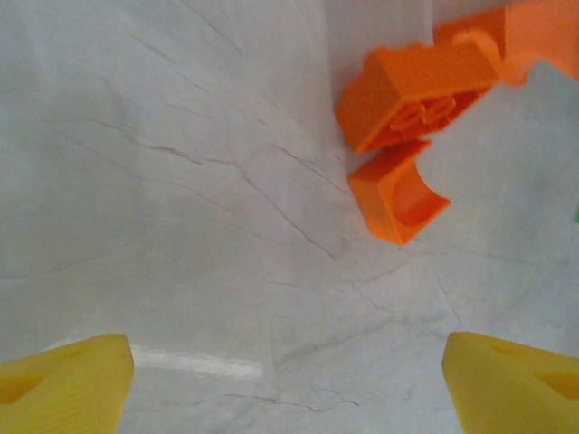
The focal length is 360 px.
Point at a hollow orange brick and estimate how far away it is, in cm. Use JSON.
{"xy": [411, 90], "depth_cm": 10.8}
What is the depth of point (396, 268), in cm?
17.1
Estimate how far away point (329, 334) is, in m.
0.16
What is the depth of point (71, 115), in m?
0.10
